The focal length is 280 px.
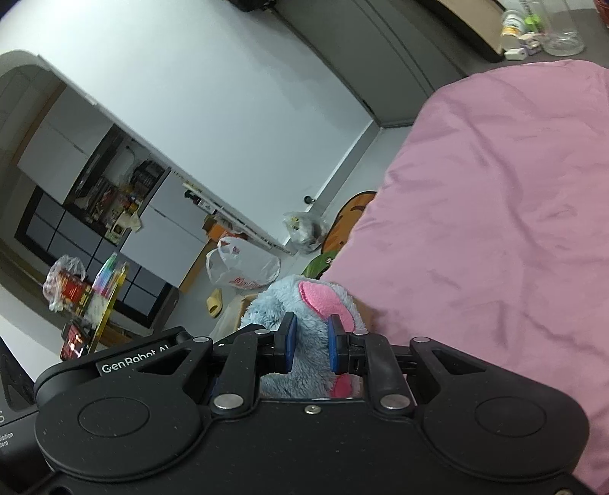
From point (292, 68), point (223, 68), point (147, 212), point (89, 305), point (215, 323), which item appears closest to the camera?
point (89, 305)

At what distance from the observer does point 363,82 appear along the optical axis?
1301 mm

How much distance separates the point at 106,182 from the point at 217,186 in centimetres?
186.3

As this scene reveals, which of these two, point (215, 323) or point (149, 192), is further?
point (149, 192)

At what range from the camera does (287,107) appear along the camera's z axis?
4.181 ft

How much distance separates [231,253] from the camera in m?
1.29

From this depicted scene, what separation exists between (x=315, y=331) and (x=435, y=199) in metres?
0.31

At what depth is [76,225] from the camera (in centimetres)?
208.0

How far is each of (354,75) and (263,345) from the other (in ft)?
5.10

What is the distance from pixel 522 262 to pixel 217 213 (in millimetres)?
1549

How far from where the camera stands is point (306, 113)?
133.5 cm

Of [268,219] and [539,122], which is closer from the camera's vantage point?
[539,122]

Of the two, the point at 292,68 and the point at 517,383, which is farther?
the point at 292,68

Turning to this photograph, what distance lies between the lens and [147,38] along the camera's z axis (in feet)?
2.73

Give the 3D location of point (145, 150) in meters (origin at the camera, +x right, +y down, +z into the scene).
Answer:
(-1.621, -0.979, 2.279)

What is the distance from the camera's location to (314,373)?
138mm

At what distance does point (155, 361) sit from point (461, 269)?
0.31 metres

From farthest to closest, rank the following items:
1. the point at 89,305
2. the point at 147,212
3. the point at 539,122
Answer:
1. the point at 147,212
2. the point at 89,305
3. the point at 539,122

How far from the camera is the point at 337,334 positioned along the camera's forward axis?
106 millimetres

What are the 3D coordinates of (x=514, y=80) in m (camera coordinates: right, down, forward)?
(0.344, -0.291, 0.327)

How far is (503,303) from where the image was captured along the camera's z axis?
0.755 feet

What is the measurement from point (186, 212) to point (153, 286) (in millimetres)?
1014

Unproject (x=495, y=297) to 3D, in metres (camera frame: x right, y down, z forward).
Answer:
(0.183, 0.046, 0.241)
